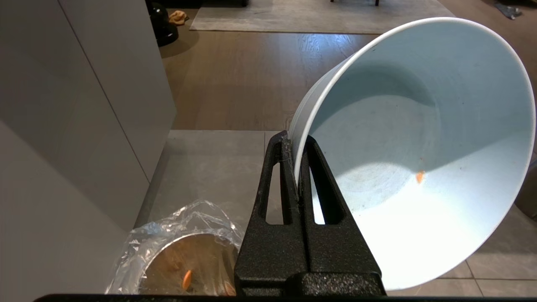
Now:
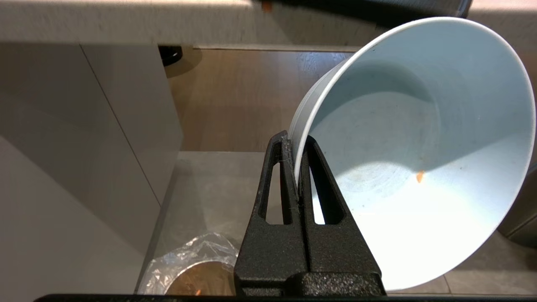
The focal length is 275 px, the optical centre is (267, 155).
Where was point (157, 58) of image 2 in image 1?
[144, 16]
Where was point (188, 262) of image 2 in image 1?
[175, 235]
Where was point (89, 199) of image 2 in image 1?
[55, 156]
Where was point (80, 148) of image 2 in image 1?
[42, 91]
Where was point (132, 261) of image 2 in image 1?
[114, 238]
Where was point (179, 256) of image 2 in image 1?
[165, 227]
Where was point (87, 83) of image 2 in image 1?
[51, 14]
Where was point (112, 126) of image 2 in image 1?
[87, 76]
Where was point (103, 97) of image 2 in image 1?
[74, 39]
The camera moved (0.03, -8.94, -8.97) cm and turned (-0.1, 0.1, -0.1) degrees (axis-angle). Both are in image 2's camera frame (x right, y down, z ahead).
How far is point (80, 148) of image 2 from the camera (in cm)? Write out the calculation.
Match in image 1: (42, 91)
Lens distortion: small
Corrected for the turn = (42, 91) rotated by (0.1, -0.1, 0.1) degrees = (41, 90)
Disparity in y = 90 − 148 = -58 px
Pixels from centre = 90 − 155 = -65 px
Depth = (focal length × move down − pixels from centre × move ahead) / disparity = (275 × (-8.94) − (-65) × (-8.97)) / (-58) = (-2458.5 − 583.05) / (-58) = -3041.55 / (-58) = 52.4 cm
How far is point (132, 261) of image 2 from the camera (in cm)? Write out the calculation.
Match in image 1: (114, 238)
Lens distortion: small
Corrected for the turn = (114, 238) rotated by (0.1, -0.1, 0.1) degrees = (113, 237)
Disparity in y = 237 − 261 = -24 px
Pixels from centre = 237 − 155 = 82 px
Depth = (focal length × move down − pixels from centre × move ahead) / disparity = (275 × (-8.94) − 82 × (-8.97)) / (-24) = (-2458.5 − (-735.54)) / (-24) = -1722.96 / (-24) = 71.8 cm
